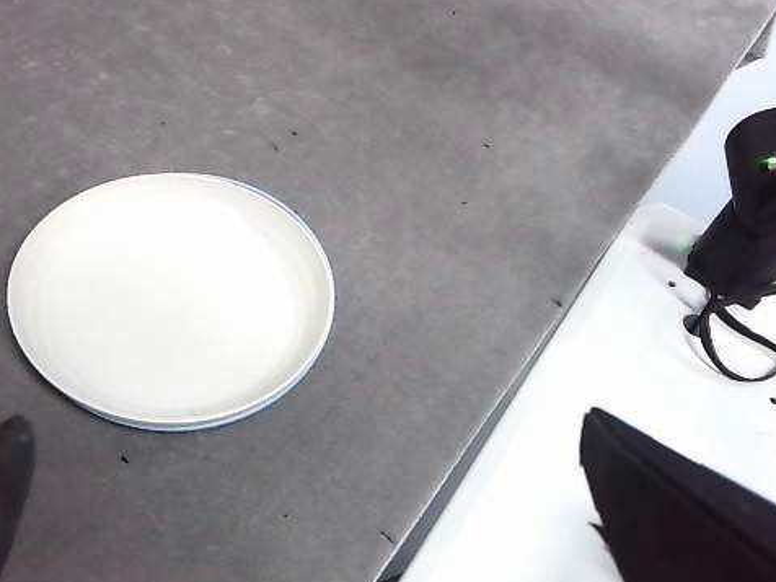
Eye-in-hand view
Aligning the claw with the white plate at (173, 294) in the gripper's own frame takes 9.4 cm left and 13.0 cm down.
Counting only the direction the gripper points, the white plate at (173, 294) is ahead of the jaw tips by 35.7 cm.
